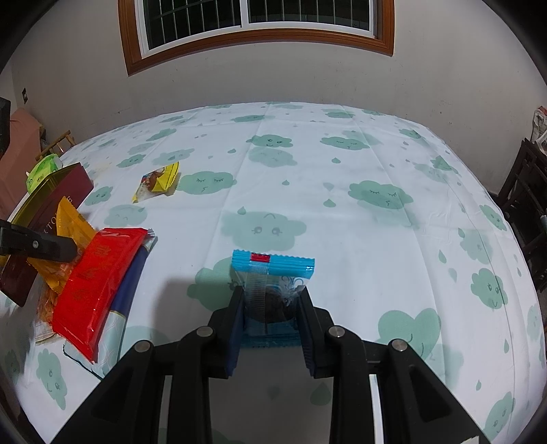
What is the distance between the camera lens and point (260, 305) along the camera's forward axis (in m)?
0.103

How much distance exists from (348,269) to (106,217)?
25.7 cm

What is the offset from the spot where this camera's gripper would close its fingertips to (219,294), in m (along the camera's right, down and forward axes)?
(-0.034, 0.002, 0.003)

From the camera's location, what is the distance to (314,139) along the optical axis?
0.278 meters

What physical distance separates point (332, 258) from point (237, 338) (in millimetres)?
91

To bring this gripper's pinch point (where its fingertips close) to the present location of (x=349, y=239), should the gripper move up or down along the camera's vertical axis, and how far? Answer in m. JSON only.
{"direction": "up", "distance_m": 0.034}

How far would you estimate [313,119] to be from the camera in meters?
0.339

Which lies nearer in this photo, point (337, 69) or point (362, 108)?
point (337, 69)

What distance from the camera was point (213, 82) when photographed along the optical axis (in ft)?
2.942

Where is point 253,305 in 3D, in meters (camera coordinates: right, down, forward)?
(-0.008, 0.036, 0.104)

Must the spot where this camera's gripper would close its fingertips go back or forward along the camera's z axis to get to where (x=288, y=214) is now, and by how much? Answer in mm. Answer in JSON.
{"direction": "forward", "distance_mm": 47}

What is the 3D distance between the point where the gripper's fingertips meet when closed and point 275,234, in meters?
0.051

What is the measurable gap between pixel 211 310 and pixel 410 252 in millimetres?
157

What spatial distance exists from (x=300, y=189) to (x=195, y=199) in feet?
0.342

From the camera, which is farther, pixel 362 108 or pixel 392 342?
pixel 362 108

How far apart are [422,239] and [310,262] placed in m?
0.124

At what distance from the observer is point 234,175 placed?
22.1 centimetres

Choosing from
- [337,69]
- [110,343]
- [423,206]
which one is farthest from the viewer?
[337,69]

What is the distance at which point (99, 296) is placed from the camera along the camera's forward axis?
0.328ft

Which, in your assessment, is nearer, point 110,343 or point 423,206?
point 110,343

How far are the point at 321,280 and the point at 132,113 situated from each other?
5.142 feet

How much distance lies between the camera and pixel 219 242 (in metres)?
0.161

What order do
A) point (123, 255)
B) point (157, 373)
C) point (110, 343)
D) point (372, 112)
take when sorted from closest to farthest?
point (157, 373), point (110, 343), point (123, 255), point (372, 112)

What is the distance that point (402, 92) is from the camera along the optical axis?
2.535 ft

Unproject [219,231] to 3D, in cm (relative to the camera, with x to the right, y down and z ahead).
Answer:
(-4.0, -0.4, 16.8)

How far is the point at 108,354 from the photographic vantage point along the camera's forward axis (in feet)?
0.288

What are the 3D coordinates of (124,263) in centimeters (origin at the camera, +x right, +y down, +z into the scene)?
(-10.3, 2.0, 12.4)
